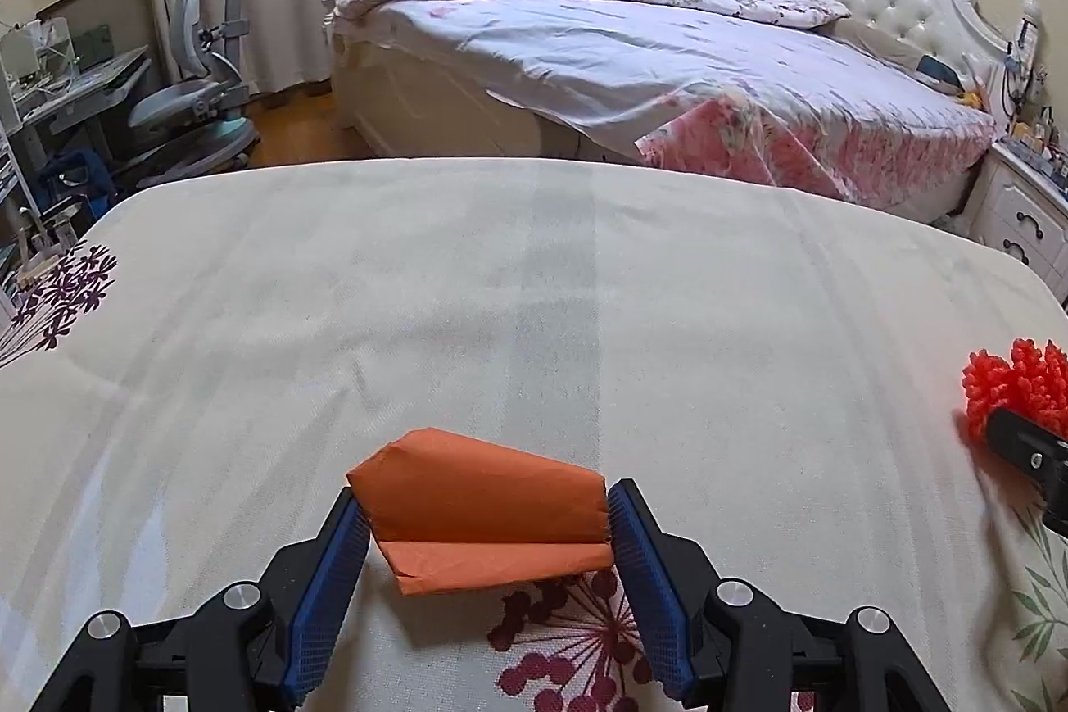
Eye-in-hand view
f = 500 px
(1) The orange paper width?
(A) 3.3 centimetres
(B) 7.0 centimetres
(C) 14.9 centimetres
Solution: A
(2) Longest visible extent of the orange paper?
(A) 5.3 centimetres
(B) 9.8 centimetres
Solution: A
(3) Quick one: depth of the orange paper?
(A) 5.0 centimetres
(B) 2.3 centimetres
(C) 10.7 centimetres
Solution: C
